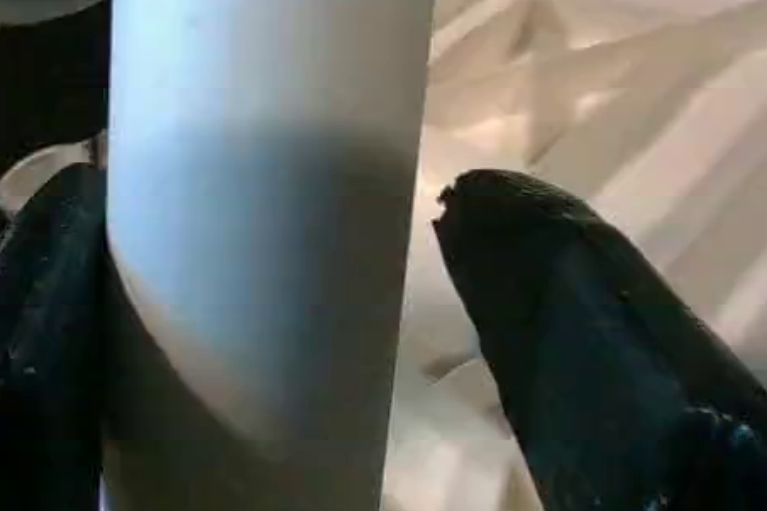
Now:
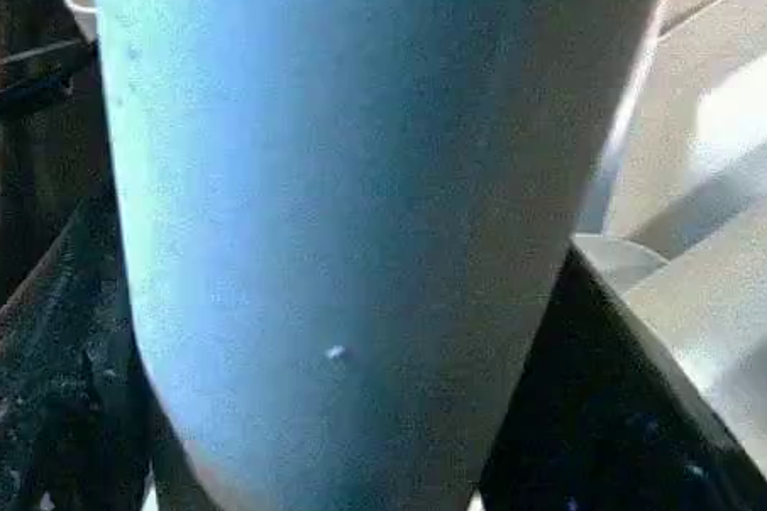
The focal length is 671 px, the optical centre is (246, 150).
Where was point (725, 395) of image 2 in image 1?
hidden
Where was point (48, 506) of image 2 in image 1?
on the gripper
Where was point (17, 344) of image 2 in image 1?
on the gripper
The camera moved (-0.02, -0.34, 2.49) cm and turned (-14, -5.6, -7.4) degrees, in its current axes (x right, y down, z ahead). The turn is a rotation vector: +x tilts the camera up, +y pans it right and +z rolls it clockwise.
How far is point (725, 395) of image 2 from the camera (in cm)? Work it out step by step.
Match in image 1: hidden, so can't triangulate
Estimated depth ≈ 18.9 cm
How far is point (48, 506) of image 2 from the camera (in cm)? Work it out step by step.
Match in image 1: it moves with the camera, so can't triangulate
Estimated depth ≈ 5.7 cm
